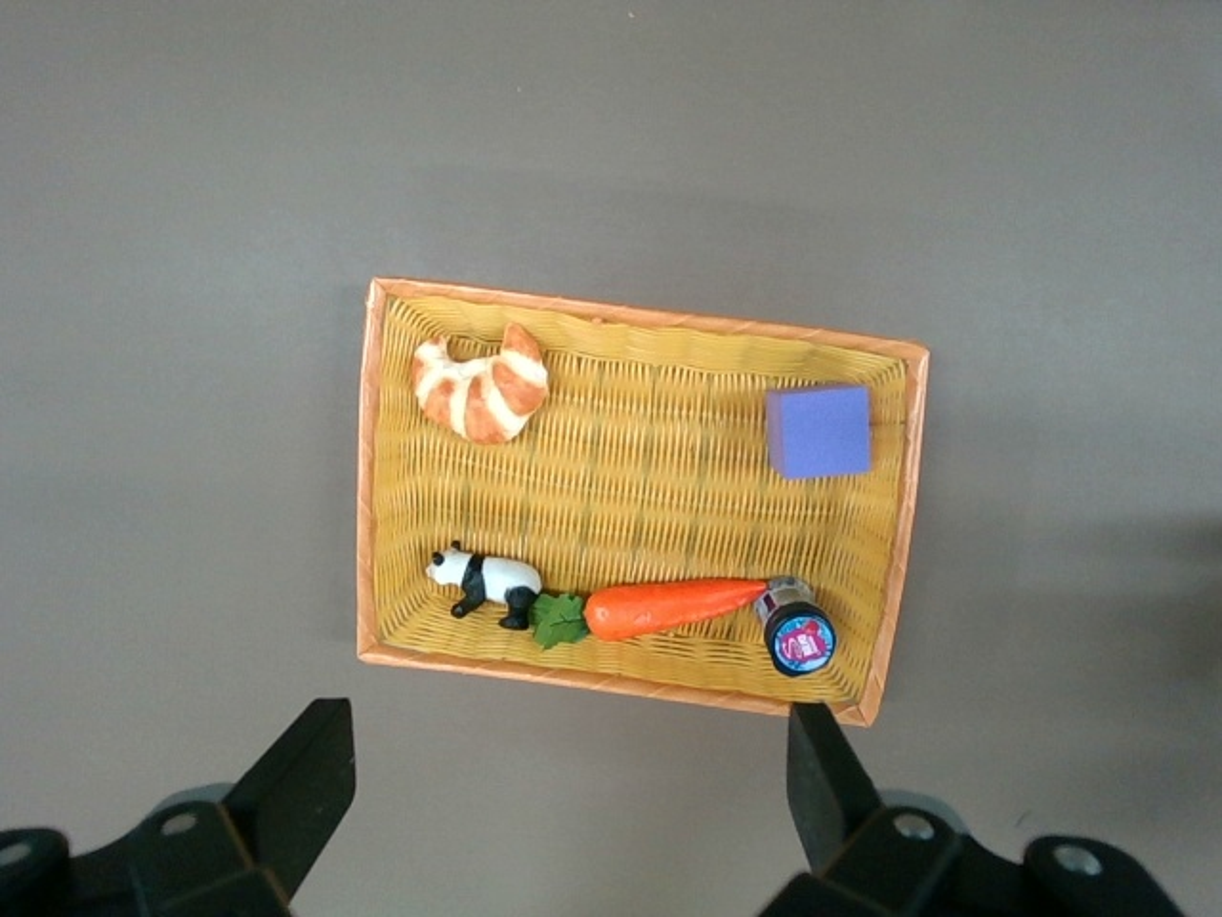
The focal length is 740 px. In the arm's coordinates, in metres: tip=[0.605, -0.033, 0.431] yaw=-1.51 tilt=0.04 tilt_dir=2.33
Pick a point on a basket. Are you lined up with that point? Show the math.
Basket: at (638, 478)
Going straight down, the gripper lands at: (621, 483)
Gap right in the image ≈ 0.013 m
Gap up in the image ≈ 0.003 m
Image right, in the arm's axes = (cos(yaw), sin(yaw)) = (cos(-1.51), sin(-1.51)) = (0.061, -0.998)
Image up, in the arm's axes = (-sin(yaw), cos(yaw)) = (0.998, 0.061)
Move = gap right × image right + gap up × image up = 0.013 × (0.061, -0.998) + 0.003 × (0.998, 0.061) = (0.004, -0.013) m
Target = tip + move = (0.605, -0.033) + (0.004, -0.013) = (0.609, -0.046) m
Length of the move = √(0.004² + (-0.013)²) = 0.014 m
Lined up (within 0.02 m)? 0.014 < 0.02, so yes
